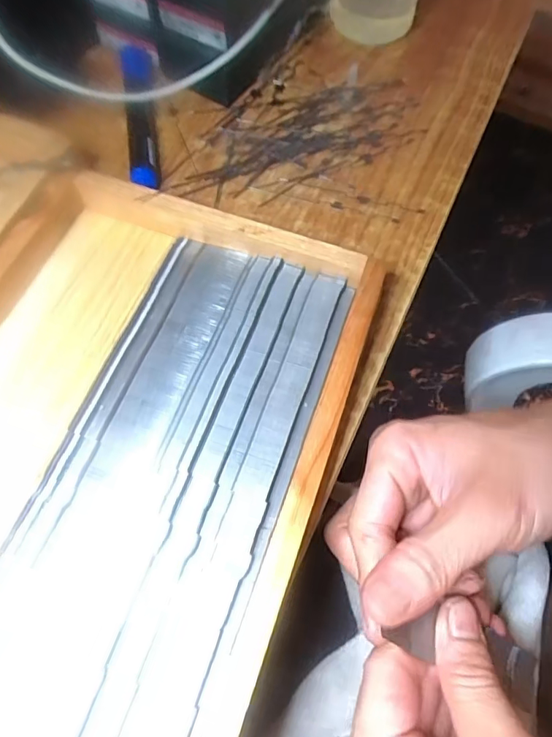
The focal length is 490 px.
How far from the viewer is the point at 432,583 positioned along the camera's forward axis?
0.623ft

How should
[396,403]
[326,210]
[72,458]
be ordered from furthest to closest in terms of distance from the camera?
[396,403], [326,210], [72,458]

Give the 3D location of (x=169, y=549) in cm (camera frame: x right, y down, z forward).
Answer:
(-4.6, 7.8, 21.3)

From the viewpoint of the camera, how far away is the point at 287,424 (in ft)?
0.783

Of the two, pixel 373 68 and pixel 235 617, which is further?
pixel 373 68

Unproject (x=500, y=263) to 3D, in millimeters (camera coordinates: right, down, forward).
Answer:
(581, -271, 1281)

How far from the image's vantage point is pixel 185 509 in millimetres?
220

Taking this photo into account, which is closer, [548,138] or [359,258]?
[359,258]

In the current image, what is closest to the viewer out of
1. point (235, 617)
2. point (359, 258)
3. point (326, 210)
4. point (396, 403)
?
point (235, 617)

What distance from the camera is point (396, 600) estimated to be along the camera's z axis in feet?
0.608

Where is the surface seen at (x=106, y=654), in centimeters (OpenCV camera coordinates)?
(-6.7, 11.4, 19.7)

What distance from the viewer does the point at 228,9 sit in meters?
0.315

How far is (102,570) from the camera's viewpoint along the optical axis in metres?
0.211

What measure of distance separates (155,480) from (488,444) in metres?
0.146

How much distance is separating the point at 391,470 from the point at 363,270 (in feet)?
0.349

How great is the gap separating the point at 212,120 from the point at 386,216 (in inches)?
5.56

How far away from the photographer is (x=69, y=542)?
217 millimetres

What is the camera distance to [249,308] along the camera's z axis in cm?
26.6

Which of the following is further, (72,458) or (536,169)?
(536,169)

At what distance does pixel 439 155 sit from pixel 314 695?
35.0 centimetres

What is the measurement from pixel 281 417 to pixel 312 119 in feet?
0.755

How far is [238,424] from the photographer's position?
238 mm
